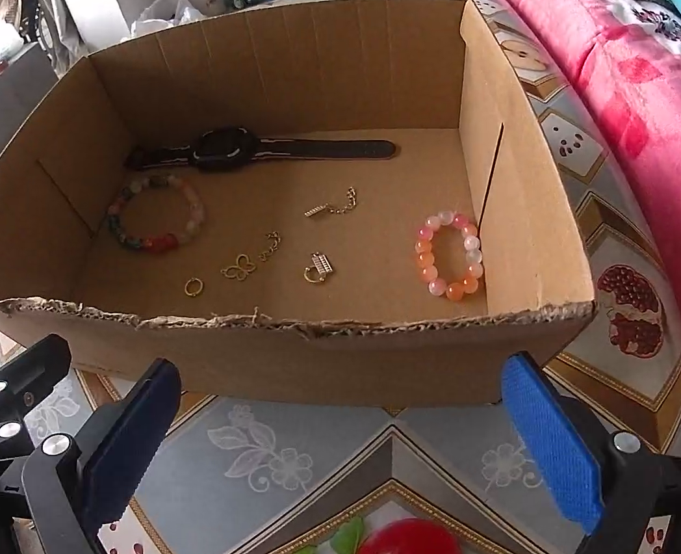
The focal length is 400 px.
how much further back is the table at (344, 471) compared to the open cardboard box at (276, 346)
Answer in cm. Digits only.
6.3
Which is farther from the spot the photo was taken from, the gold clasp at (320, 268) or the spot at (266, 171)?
spot at (266, 171)
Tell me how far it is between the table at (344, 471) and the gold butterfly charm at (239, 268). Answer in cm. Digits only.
13.7
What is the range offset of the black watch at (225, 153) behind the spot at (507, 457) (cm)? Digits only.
11.3
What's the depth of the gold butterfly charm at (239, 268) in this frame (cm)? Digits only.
24.7
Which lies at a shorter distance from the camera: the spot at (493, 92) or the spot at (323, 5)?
spot at (493, 92)
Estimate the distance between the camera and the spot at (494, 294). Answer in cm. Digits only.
19.9
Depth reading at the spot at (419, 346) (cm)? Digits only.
11.1
